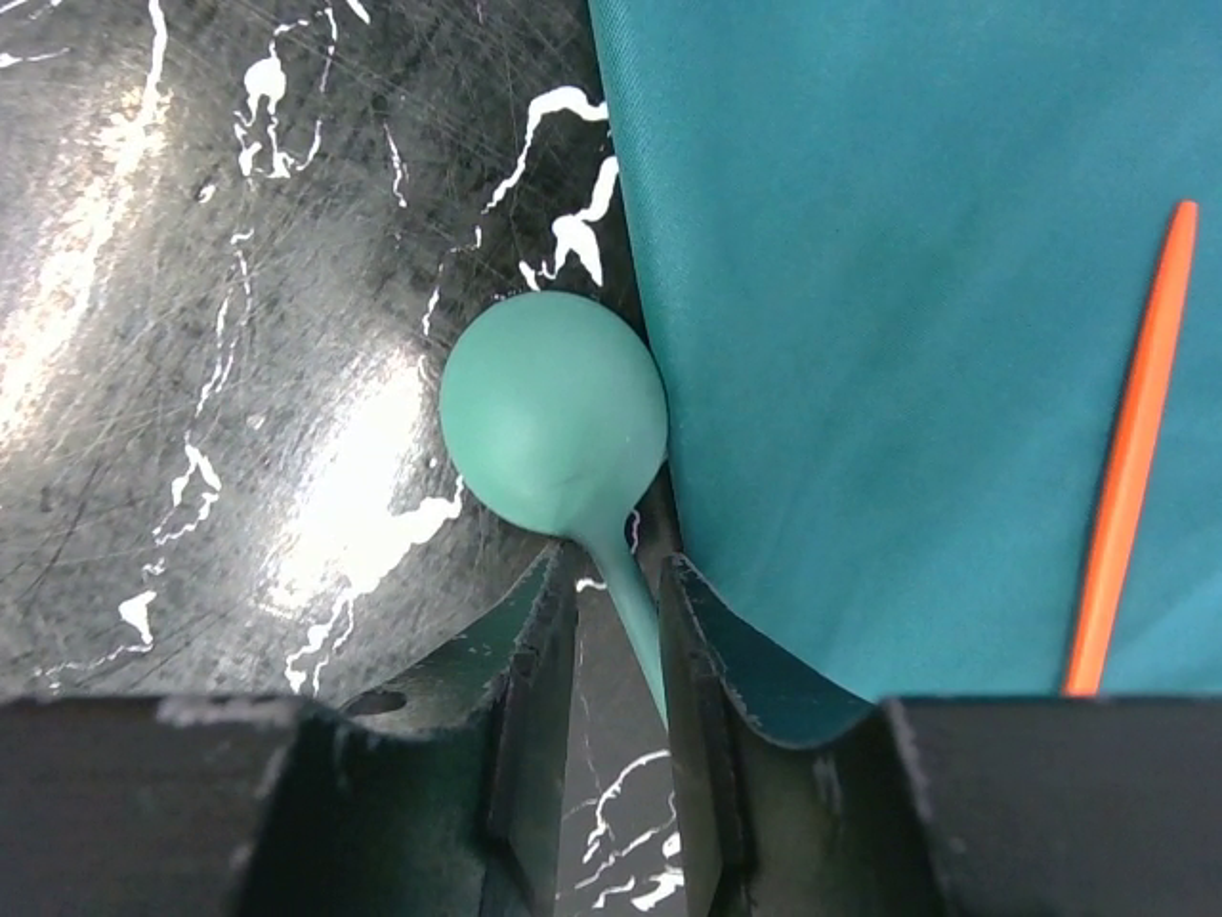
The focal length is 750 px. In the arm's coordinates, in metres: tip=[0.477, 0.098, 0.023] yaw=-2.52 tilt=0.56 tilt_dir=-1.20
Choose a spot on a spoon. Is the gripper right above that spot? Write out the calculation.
Spoon: at (554, 396)
Spot straight below the gripper: (609, 564)
Offset right in the picture ≈ -0.010 m
Offset up in the picture ≈ 0.036 m
Picture right, in the arm's axes = (cos(yaw), sin(yaw)) = (cos(-2.52), sin(-2.52)) = (-0.813, -0.582)
Picture up, in the arm's axes = (-sin(yaw), cos(yaw)) = (0.582, -0.813)
Move = offset right × picture right + offset up × picture up = -0.010 × (-0.813, -0.582) + 0.036 × (0.582, -0.813) = (0.029, -0.023) m
New position = tip + move = (0.477, 0.098) + (0.029, -0.023) = (0.506, 0.075) m
Distance to move = √(0.029² + (-0.023)²) = 0.037 m
Lined up (within 0.02 m)? 0.037 ≥ 0.02, so no
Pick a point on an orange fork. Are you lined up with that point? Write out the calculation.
Orange fork: at (1135, 440)
Spot straight below the gripper: (609, 564)
Offset right in the picture ≈ 0.117 m
Offset up in the picture ≈ 0.019 m
Picture right, in the arm's axes = (cos(yaw), sin(yaw)) = (cos(-2.52), sin(-2.52)) = (-0.813, -0.582)
Picture up, in the arm's axes = (-sin(yaw), cos(yaw)) = (0.582, -0.813)
Move = offset right × picture right + offset up × picture up = 0.117 × (-0.813, -0.582) + 0.019 × (0.582, -0.813) = (-0.084, -0.084) m
New position = tip + move = (0.477, 0.098) + (-0.084, -0.084) = (0.393, 0.014) m
Distance to move = √((-0.084)² + (-0.084)²) = 0.119 m
Lined up (within 0.02 m)? 0.119 ≥ 0.02, so no
